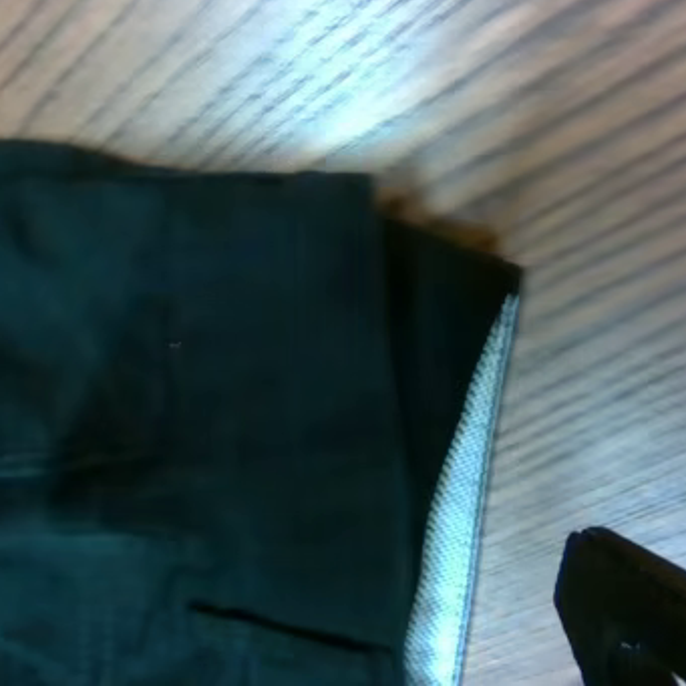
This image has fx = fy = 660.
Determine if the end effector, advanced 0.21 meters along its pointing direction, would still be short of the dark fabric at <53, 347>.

nope

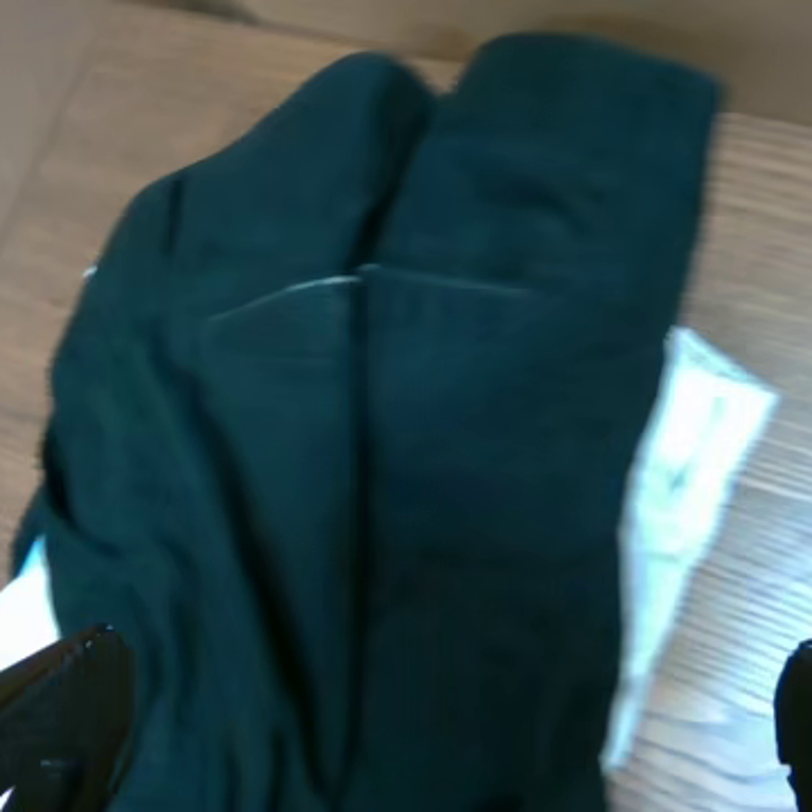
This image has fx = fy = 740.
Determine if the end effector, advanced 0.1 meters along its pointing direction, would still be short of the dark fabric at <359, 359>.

yep

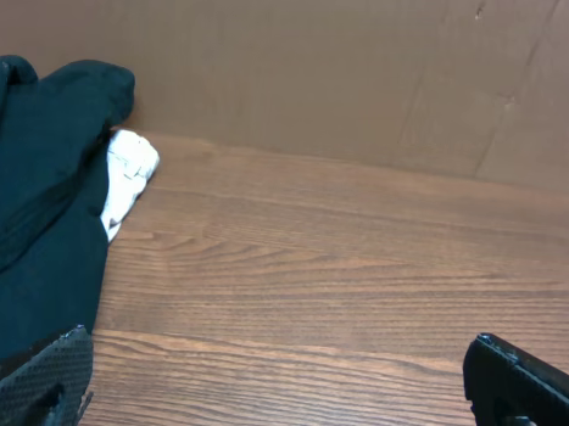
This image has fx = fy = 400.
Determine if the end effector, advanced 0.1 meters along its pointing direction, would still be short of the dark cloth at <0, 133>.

yep

